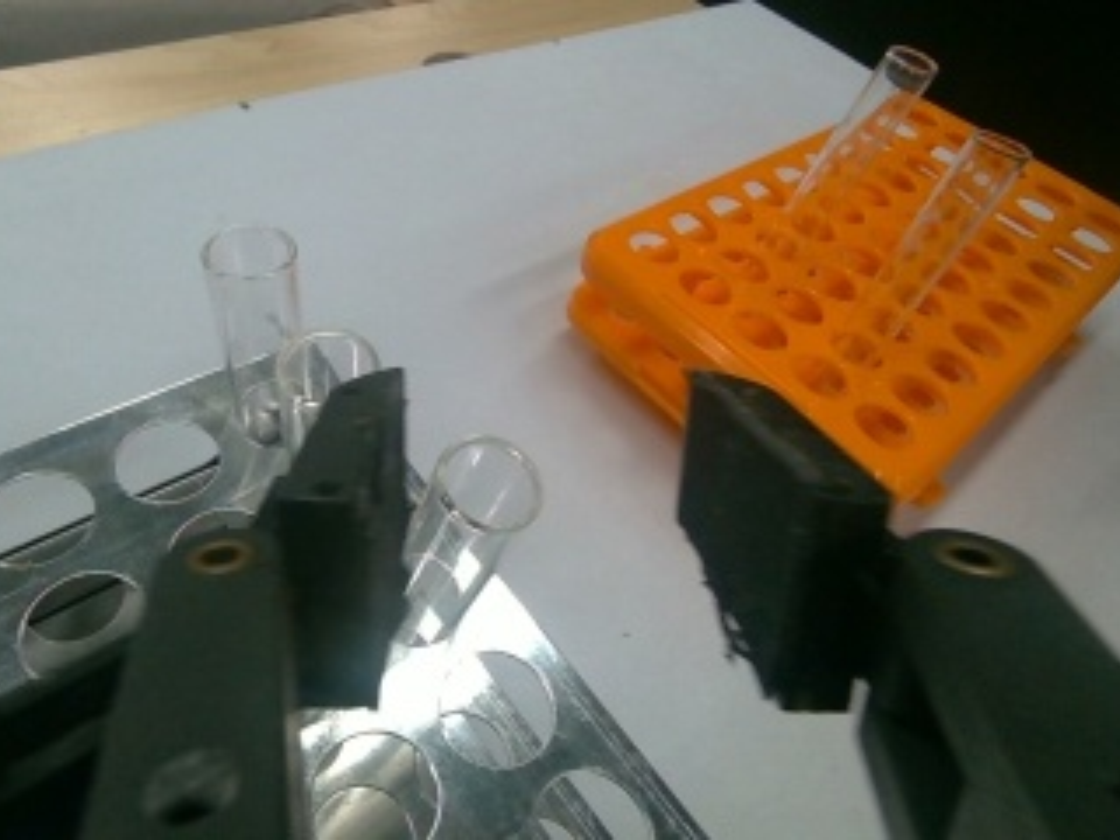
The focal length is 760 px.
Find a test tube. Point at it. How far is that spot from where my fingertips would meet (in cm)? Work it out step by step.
Where the fingertips would meet: at (537, 463), depth: about 11.2 cm
Test tube: at (992, 159), depth: about 19.2 cm
Forward = object depth - fingertip depth = 19.2 - 11.2 = 8.0 cm
Right of the fingertips: about 12.4 cm
Down from the fingertips: about -7.3 cm
Distance = sqrt(forward^2 + right^2 + down^2) = sqrt(8.0^2 + 12.4^2 + (-7.3)^2) = 16.5 cm
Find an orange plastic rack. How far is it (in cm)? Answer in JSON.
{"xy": [694, 299], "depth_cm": 23.6}
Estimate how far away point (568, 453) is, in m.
0.251
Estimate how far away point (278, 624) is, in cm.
6.3
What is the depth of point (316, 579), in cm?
7.7
